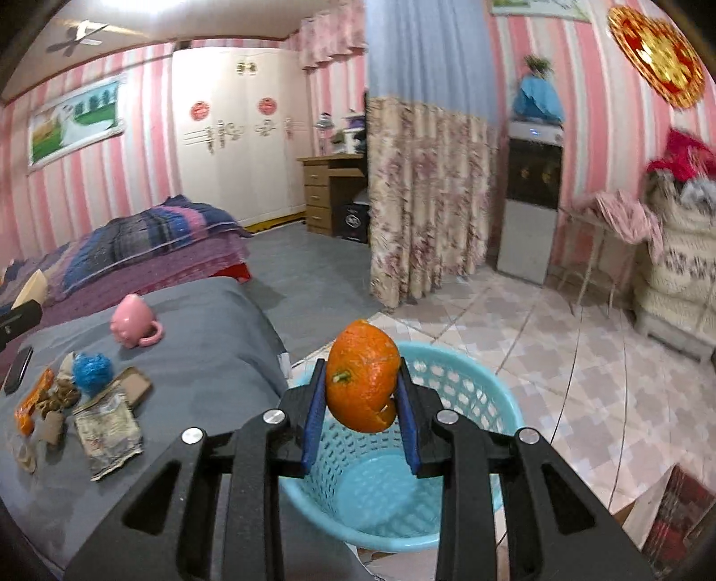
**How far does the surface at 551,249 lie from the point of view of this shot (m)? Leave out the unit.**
1.4

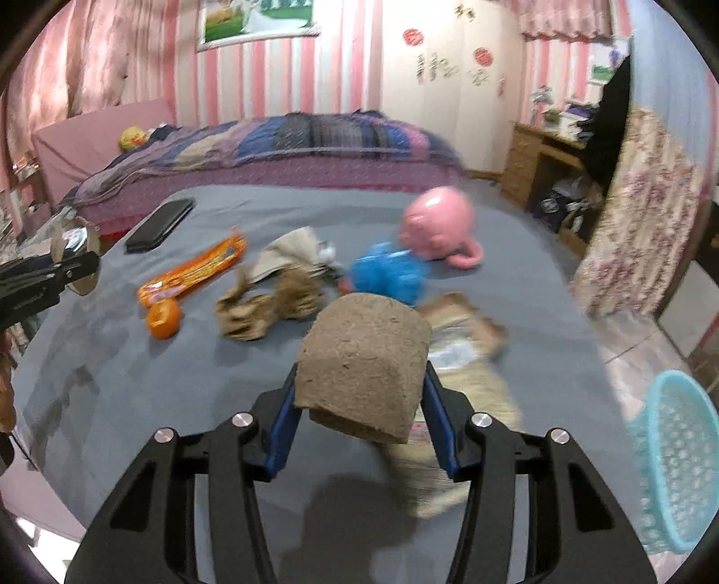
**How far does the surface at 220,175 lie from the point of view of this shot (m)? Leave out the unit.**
1.0

